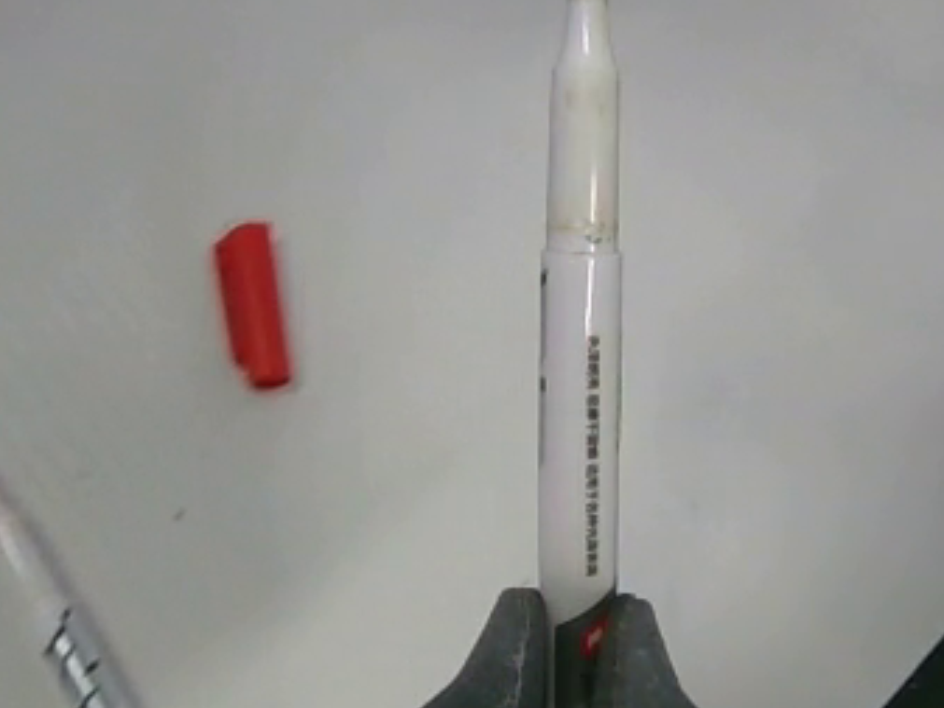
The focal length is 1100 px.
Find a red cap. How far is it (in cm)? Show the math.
Location: (247, 250)
Endpoints: (240, 226), (263, 387)
Size in pixels = sqrt((263 - 240)^2 + (387 - 226)^2) = 163 px
Actual size ≈ 4.2 cm
Distance = focal length * actual size / size in pixels = 1100 * 4.2 / 163 = 28.3 cm
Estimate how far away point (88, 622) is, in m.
0.25
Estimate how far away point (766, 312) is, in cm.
37.2
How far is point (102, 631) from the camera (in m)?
0.25
